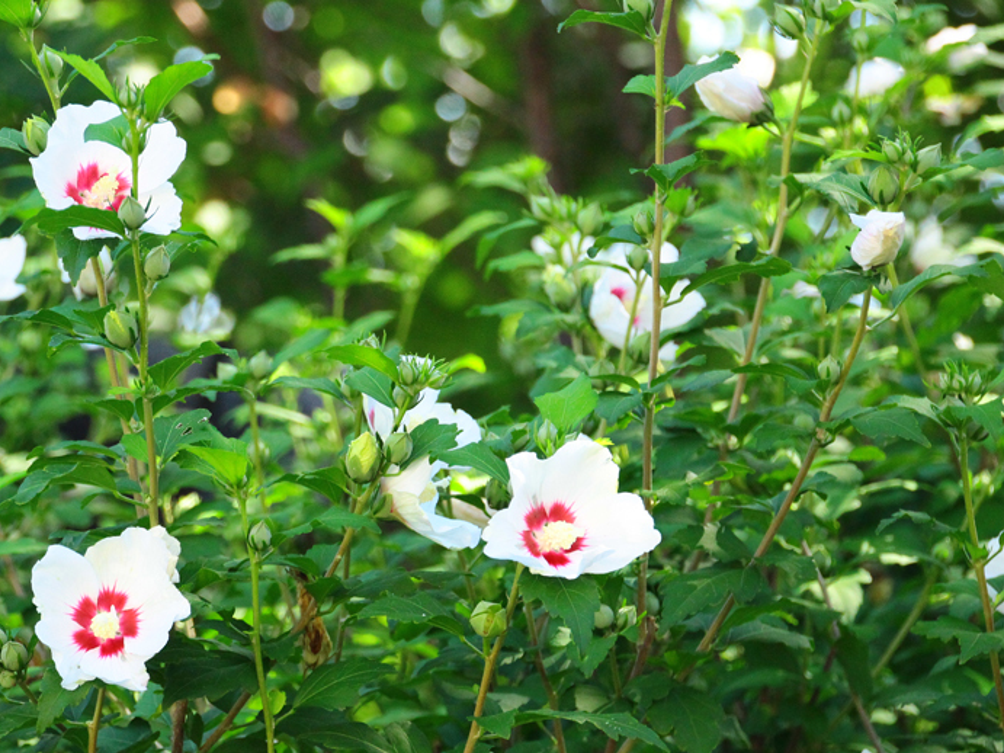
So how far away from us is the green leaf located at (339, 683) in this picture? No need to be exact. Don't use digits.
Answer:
One hundred seven centimetres
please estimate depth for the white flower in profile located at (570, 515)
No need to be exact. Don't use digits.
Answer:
One hundred three centimetres
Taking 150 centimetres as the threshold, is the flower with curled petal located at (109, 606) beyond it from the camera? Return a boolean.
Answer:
False
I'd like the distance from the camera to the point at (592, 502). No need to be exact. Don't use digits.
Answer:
One hundred four centimetres
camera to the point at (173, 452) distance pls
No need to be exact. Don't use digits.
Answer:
One hundred eight centimetres
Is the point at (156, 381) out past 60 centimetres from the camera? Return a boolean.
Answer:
True
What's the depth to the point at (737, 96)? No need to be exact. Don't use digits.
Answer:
One hundred twenty-four centimetres
